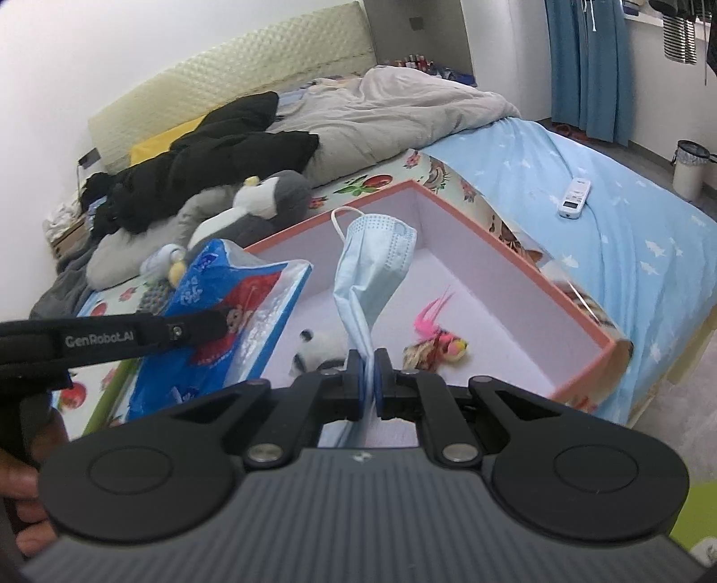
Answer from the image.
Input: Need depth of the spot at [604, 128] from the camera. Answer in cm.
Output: 163 centimeters
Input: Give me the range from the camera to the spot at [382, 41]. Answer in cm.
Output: 175 centimeters
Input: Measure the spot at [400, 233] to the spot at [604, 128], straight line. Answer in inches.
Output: 93 inches
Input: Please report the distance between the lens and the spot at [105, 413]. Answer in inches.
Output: 15 inches
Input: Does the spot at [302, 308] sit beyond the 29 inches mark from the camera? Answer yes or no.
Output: no
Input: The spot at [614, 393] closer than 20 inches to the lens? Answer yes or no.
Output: yes
